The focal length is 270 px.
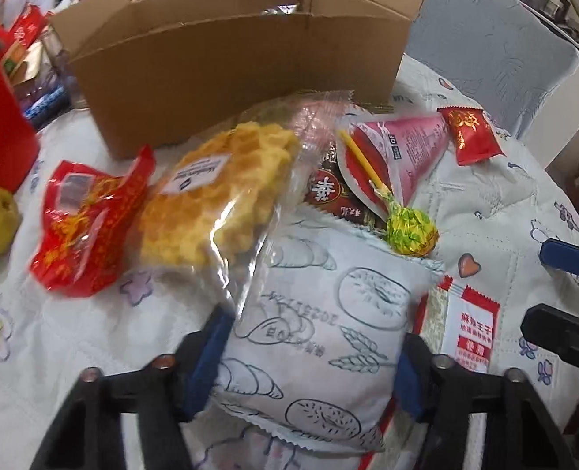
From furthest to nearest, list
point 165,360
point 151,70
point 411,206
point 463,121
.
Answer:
1. point 463,121
2. point 411,206
3. point 151,70
4. point 165,360

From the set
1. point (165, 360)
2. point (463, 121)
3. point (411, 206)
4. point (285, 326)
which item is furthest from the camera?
point (463, 121)

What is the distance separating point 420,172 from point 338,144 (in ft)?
0.22

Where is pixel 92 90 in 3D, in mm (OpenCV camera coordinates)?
(-117, -85, 111)

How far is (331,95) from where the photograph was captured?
15.3 centimetres

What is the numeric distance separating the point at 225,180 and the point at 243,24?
91 millimetres

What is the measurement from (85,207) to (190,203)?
7.3cm

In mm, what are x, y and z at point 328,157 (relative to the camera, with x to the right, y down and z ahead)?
(19, -39, 133)

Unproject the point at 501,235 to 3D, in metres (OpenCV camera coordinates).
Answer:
(0.148, 0.000, 0.148)

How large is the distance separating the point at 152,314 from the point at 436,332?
143 millimetres

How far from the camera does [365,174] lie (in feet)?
0.44

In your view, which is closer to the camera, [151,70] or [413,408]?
[413,408]

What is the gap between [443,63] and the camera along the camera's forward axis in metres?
0.46

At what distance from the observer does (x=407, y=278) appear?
10.6cm

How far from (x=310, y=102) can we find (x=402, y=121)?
0.06 meters

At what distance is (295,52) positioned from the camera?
138 millimetres

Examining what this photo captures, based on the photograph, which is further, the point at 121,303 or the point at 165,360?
the point at 121,303

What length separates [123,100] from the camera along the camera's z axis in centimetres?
12.7

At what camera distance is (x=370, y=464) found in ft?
0.29

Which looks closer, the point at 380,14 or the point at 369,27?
the point at 369,27

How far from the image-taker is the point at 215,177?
0.11m

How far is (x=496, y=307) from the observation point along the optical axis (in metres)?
0.12

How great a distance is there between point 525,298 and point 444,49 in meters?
0.61
